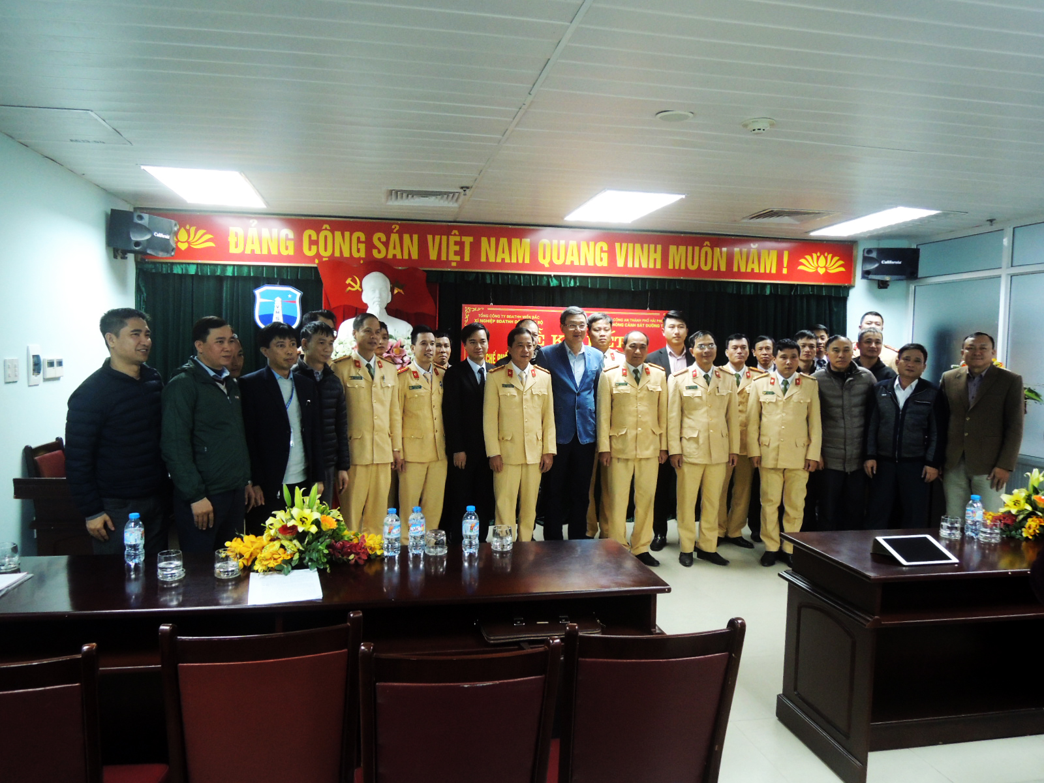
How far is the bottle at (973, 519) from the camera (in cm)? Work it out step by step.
Opposite edges: (976, 494), (971, 538)
True span: about 18.4 cm
Apparent span = sqrt((976 - 971)^2 + (538 - 494)^2) = 44 px
Focal length: about 720 px
Depth = focal length * true span / apparent span = 720 * 18.4 / 44 = 301.1 cm
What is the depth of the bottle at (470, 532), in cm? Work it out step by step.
Opposite edges: (470, 505), (470, 553)
True span: about 17.3 cm
Apparent span = 553 - 505 = 48 px
Depth = focal length * true span / apparent span = 720 * 17.3 / 48 = 259.5 cm
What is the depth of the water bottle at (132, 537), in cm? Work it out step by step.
Opposite edges: (133, 512), (133, 568)
True span: about 19.2 cm
Apparent span = 568 - 512 = 56 px
Depth = focal length * true span / apparent span = 720 * 19.2 / 56 = 246.9 cm
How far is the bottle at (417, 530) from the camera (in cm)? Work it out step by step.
Opposite edges: (417, 505), (416, 554)
True span: about 17.9 cm
Apparent span = sqrt((417 - 416)^2 + (554 - 505)^2) = 49 px
Depth = focal length * true span / apparent span = 720 * 17.9 / 49 = 263.0 cm
